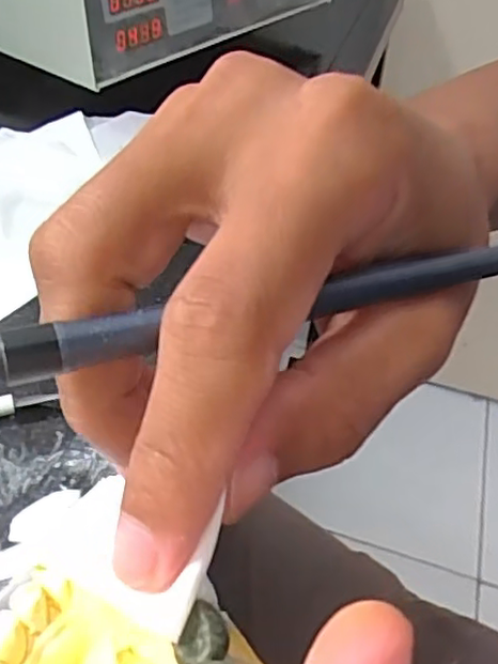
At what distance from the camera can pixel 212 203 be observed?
4.88 inches

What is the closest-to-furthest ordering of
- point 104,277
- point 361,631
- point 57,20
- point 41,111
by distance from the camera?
point 361,631, point 104,277, point 57,20, point 41,111

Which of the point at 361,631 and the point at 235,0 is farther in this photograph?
the point at 235,0

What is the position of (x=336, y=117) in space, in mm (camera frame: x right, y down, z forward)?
(14, -36, 115)

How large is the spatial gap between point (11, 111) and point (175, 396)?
1.806 ft

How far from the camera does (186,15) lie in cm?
53.6

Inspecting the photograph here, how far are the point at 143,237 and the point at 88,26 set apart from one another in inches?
15.94

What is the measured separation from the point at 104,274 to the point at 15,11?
47.5cm

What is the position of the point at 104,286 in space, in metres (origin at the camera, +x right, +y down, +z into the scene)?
(-0.025, -0.008, 0.113)

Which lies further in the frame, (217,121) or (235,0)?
(235,0)

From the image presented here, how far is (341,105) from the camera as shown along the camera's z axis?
11.6cm

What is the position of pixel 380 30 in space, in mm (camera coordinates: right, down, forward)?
(132, -307, 693)

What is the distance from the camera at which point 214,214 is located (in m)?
0.125

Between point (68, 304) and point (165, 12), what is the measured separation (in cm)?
47.5

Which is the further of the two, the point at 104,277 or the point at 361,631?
the point at 104,277

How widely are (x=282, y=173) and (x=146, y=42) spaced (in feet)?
1.505

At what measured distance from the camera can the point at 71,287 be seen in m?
0.111

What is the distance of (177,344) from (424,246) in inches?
2.49

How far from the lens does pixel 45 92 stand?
53.1 cm

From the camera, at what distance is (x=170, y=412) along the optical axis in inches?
4.15

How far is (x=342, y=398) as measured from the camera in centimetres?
12.7

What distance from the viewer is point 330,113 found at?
115 mm

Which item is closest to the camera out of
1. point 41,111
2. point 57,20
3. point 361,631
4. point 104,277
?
point 361,631
